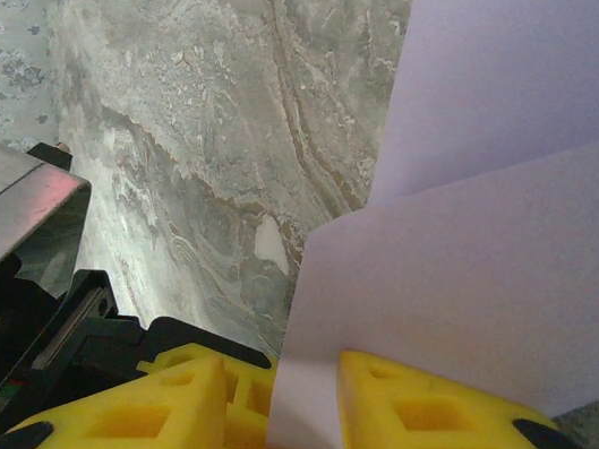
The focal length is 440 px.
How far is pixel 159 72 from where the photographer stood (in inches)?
8.59

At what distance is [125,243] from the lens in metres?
0.318

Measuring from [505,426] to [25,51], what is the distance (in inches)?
25.93

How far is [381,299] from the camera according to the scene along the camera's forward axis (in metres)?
0.080

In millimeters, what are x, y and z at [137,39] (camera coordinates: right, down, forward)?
(-92, -105, 241)

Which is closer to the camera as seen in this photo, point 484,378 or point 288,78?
point 484,378

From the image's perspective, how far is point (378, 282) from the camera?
0.079 m

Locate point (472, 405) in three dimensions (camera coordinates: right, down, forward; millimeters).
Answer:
(26, 28, 70)

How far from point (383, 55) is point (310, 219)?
0.050 meters

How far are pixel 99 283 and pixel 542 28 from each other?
0.152m

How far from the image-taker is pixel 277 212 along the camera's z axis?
5.65 inches

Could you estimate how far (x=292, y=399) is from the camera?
0.105m

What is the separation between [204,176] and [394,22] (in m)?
0.113

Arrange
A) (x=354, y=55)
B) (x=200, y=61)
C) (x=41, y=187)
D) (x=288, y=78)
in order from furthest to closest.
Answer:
(x=200, y=61)
(x=288, y=78)
(x=354, y=55)
(x=41, y=187)

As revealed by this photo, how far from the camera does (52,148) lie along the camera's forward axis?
97 millimetres

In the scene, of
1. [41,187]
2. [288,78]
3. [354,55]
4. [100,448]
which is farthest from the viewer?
[288,78]

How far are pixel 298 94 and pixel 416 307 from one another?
0.076m

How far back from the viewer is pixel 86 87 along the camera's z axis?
1.213 ft

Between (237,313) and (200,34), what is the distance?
0.373 feet

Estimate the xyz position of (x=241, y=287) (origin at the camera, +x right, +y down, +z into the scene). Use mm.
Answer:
(-23, 24, 172)

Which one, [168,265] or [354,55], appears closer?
[354,55]

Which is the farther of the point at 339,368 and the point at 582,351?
the point at 339,368

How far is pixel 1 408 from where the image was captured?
0.350ft
